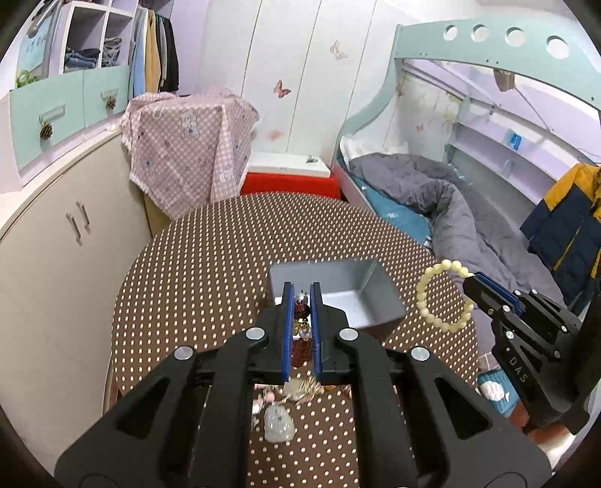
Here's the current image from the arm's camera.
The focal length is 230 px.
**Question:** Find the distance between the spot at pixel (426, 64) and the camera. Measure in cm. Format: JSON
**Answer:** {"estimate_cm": 127.4}

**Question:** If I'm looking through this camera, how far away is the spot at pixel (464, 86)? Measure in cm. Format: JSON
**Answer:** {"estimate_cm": 137.8}

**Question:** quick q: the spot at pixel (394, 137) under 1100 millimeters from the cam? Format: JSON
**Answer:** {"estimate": false}

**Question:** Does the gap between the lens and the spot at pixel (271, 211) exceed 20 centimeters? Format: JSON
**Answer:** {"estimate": true}

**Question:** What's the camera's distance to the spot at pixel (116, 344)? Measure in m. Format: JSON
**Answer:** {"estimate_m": 0.183}

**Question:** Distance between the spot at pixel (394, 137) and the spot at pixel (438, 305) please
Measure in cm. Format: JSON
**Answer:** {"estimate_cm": 173.9}

